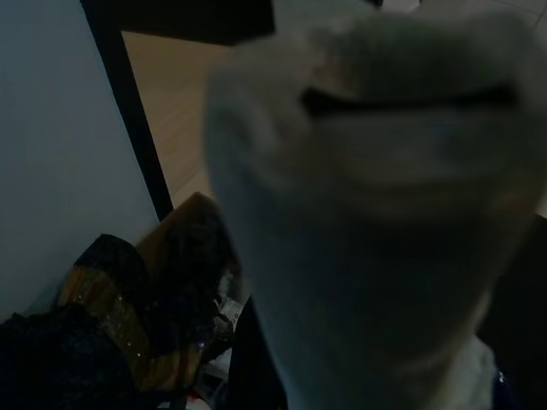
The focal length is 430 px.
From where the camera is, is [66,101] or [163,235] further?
[163,235]

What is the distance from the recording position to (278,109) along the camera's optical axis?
77 millimetres

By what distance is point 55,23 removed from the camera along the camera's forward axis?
47.1cm

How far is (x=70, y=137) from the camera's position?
0.571 meters

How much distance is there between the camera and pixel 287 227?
80 mm

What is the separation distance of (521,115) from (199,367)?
0.714m

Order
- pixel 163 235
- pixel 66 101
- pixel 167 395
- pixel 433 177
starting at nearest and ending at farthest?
1. pixel 433 177
2. pixel 66 101
3. pixel 167 395
4. pixel 163 235

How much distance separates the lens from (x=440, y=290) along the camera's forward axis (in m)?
0.085

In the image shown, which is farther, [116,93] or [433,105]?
[116,93]

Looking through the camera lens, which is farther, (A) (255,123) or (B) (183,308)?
(B) (183,308)

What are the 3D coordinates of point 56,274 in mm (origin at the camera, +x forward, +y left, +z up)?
(672, 328, -105)

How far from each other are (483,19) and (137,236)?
790 mm

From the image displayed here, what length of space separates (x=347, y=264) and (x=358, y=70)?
37mm

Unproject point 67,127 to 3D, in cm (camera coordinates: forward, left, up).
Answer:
(55.9, 26.2, 10.0)

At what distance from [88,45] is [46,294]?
0.382 metres

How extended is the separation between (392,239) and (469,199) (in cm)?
1.5

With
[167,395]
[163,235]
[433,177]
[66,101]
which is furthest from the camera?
[163,235]

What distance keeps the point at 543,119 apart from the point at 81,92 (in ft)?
1.878

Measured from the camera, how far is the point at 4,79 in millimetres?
458

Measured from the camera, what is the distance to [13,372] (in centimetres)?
59.7

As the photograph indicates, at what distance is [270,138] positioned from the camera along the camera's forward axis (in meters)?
0.076

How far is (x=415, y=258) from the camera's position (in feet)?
0.259

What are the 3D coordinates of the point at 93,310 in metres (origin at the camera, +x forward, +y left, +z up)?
(0.640, 0.260, -0.152)
